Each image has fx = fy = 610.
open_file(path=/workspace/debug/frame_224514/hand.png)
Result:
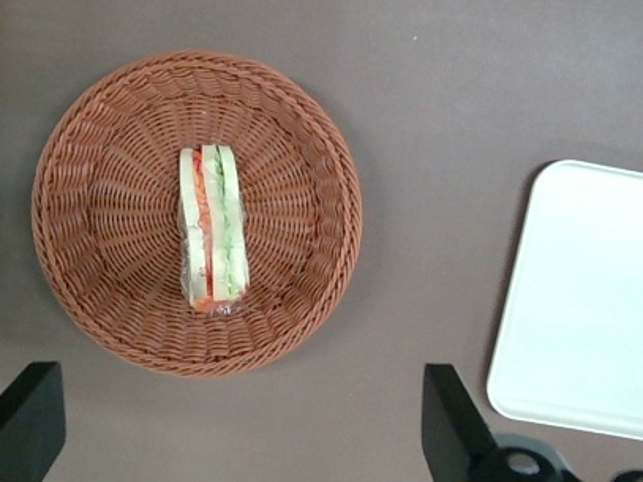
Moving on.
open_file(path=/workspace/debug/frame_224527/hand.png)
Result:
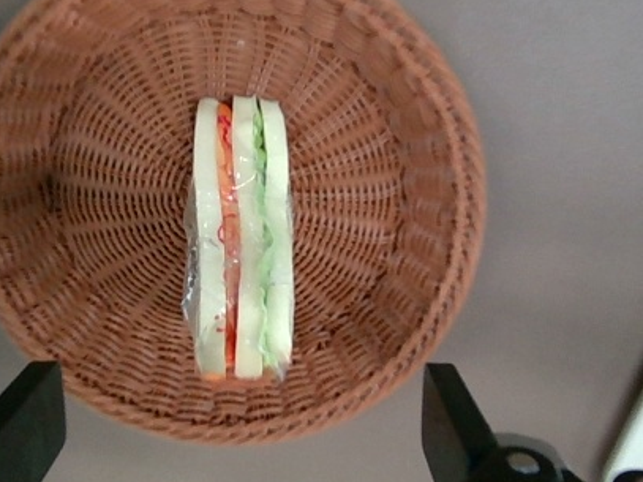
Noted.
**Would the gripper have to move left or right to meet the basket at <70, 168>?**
Left, that's it.

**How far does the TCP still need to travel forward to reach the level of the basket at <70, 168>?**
Around 8.6 inches to go.

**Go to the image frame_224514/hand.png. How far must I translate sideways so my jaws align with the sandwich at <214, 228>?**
2.0 inches left to line up with the sandwich at <214, 228>.

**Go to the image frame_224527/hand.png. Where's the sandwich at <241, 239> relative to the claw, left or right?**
Looks like left.

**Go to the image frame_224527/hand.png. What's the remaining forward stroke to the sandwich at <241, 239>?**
5.5 inches along the approach axis.

